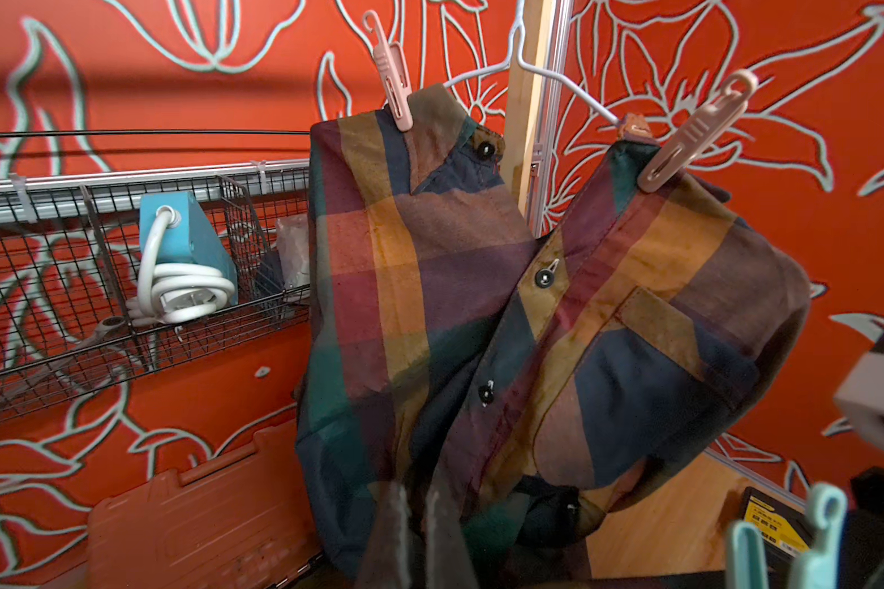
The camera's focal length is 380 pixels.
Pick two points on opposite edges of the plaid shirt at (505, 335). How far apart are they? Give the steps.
True size ~ 29.8 cm
Opposite edges: (313, 327), (791, 347)
Size in pixels = sqrt((791 - 313)**2 + (347 - 327)**2) = 478 px
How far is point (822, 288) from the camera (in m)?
0.516
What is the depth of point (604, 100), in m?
0.676
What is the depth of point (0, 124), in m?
0.311
